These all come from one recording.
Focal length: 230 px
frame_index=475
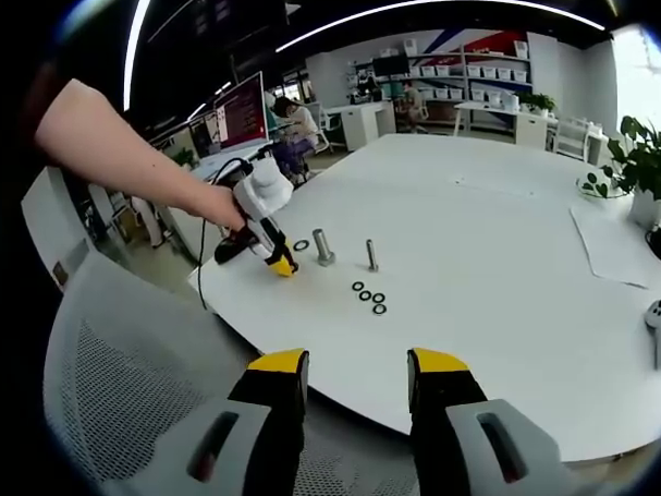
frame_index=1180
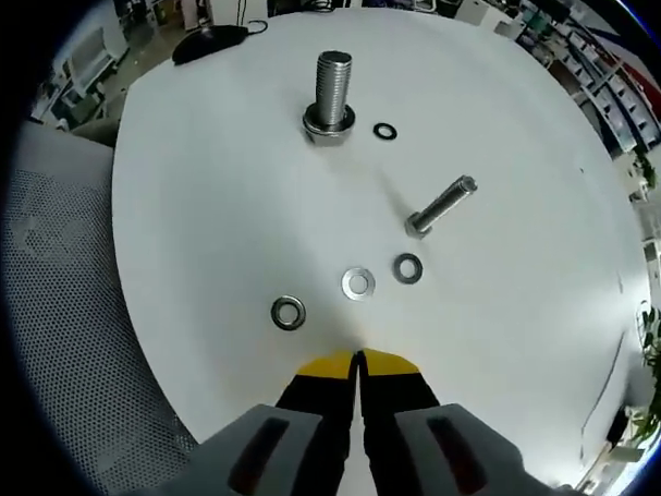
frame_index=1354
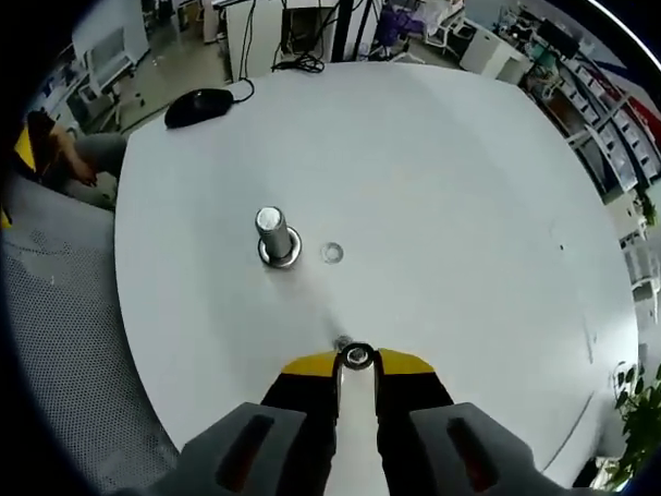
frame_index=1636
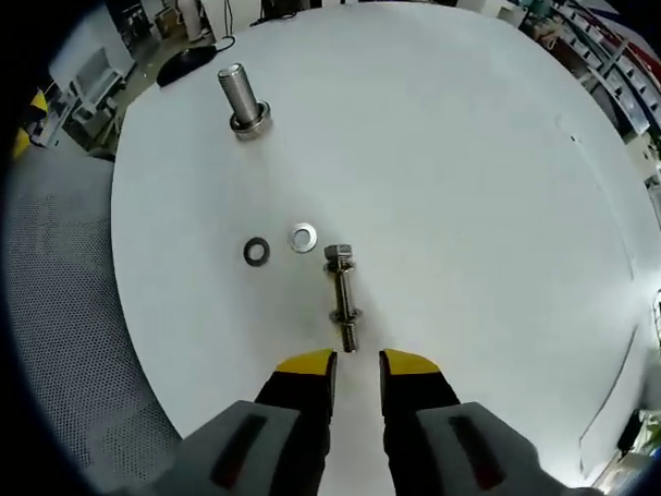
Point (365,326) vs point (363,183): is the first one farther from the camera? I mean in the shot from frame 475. no
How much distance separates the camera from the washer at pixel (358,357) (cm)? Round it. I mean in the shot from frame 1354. That's 12 cm.
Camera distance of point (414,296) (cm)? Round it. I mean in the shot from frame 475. 31 cm.
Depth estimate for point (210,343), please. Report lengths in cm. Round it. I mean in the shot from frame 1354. Roughly 17 cm from the viewpoint.
